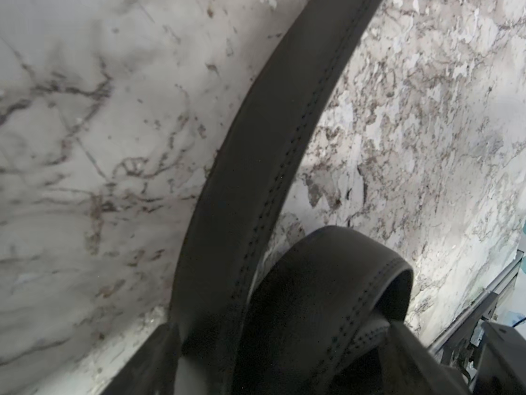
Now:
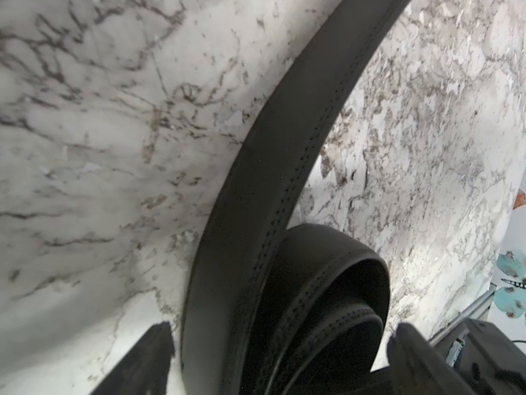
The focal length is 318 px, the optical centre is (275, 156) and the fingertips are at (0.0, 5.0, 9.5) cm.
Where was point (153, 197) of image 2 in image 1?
[109, 285]
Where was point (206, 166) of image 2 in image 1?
[168, 236]
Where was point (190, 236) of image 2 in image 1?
[160, 310]
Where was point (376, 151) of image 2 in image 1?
[373, 162]
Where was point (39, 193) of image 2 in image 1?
out of view
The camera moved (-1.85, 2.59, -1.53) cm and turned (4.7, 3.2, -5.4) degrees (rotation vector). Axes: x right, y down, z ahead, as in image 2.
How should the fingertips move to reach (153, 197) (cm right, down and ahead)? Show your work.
Match in image 1: (109, 285)
Lens distortion: small
Without the rotation = (109, 285) rotated by (-4.7, -3.2, 5.4) degrees = (65, 303)
Shift in y = 303 − 197 = 106 px
Pixels from centre = 303 − 156 = 147 px
Depth = (focal length × move down − pixels from centre × move ahead) / shift = (318 × 2.59 − 147 × (-1.53)) / 106 = (823.62 − (-224.91)) / 106 = 1048.53 / 106 = 9.9 cm
Right of the camera = (x − centre x) × depth / focal length = (153 − 275) × 9.9 / 318 = -3.8 cm
Down from the camera = (y − centre y) × depth / focal length = (197 − 156) × 9.9 / 318 = 1.3 cm
Offset = (right, down, depth) − fingertips = (-3.8, 1.3, 9.9) − (0.0, 5.0, 9.5) = (-3.8, -3.7, 0.4) cm
Is that point where the fingertips would close? no
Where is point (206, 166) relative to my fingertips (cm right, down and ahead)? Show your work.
Match in image 1: (168, 236)
Lens distortion: small
Without the rotation = (168, 236) rotated by (-4.7, -3.2, 5.4) degrees = (136, 255)
Shift in y = 255 − 166 = 89 px
Pixels from centre = 255 − 156 = 99 px
Depth = (focal length × move down − pixels from centre × move ahead) / shift = (318 × 2.59 − 99 × (-1.53)) / 89 = (823.62 − (-151.47)) / 89 = 975.09 / 89 = 11.0 cm
Right of the camera = (x − centre x) × depth / focal length = (206 − 275) × 11.0 / 318 = -2.4 cm
Down from the camera = (y − centre y) × depth / focal length = (166 − 156) × 11.0 / 318 = 0.3 cm
Offset = (right, down, depth) − fingertips = (-2.4, 0.3, 11.0) − (0.0, 5.0, 9.5) = (-2.4, -4.7, 1.5) cm
Is that point where the fingertips would close? no
